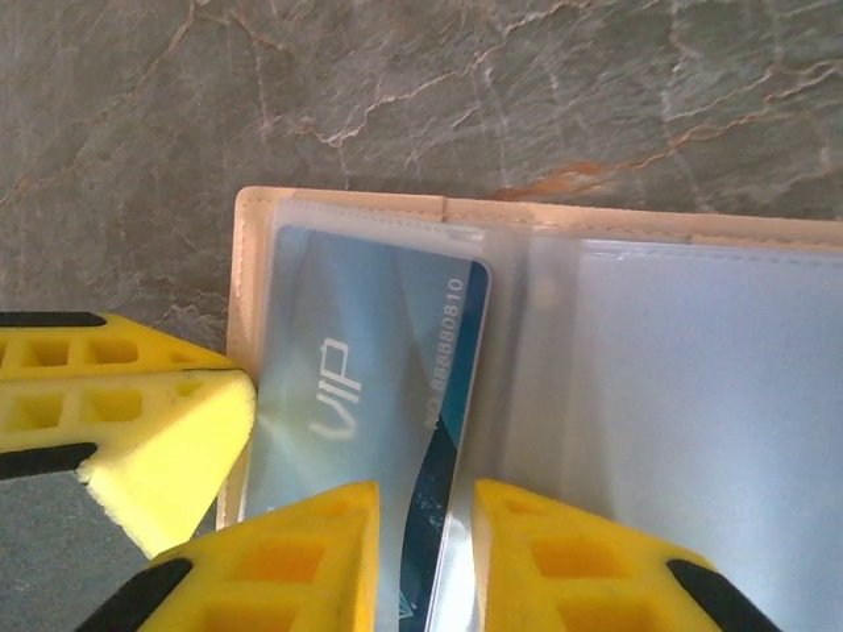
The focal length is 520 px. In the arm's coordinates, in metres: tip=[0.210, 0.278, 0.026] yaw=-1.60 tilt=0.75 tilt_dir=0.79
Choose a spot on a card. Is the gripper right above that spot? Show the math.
Card: pixel (349, 382)
Where the gripper would land: (437, 500)
Offset right in the image ≈ -0.021 m
Offset up in the image ≈ 0.020 m
Image right, in the arm's axes = (cos(yaw), sin(yaw)) = (cos(-1.60), sin(-1.60)) = (-0.029, -1.000)
Image up, in the arm's axes = (-sin(yaw), cos(yaw)) = (1.000, -0.029)
Move = offset right * image right + offset up * image up = -0.021 * (-0.029, -1.000) + 0.020 * (1.000, -0.029) = (0.021, 0.020) m
New position = tip + move = (0.210, 0.278) + (0.021, 0.020) = (0.231, 0.298) m
Distance to move = sqrt(0.021^2 + 0.020^2) = 0.029 m
Lined up (within 0.02 m)? 0.029 >= 0.02, so no
